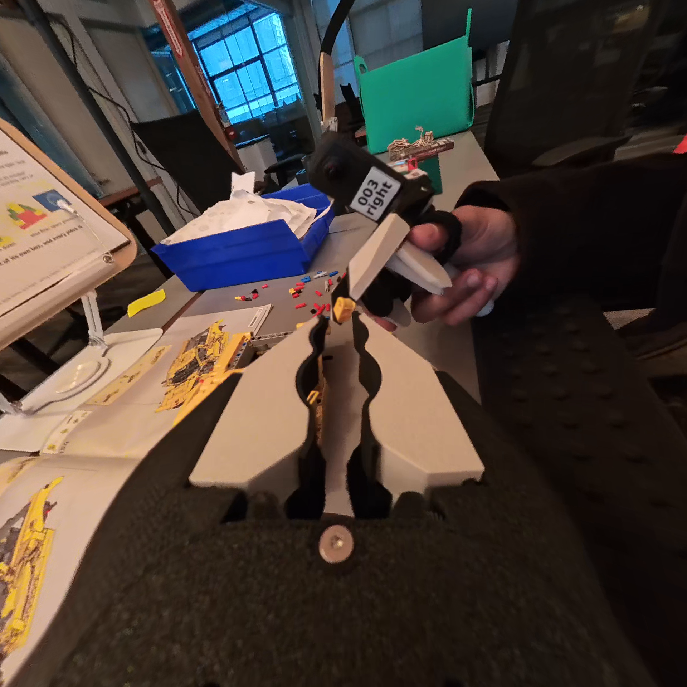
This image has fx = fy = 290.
the surface at (524,57) vs the surface at (62,82) farther: The surface at (62,82).
less depth (the tabletop at (438,334) vs the surface at (243,590)): The surface at (243,590).
viewer distance to the surface at (303,178): 79 cm.
farther item, the surface at (487,20) vs the surface at (663,565): The surface at (487,20).
the surface at (344,91) depth estimate: 352 cm.
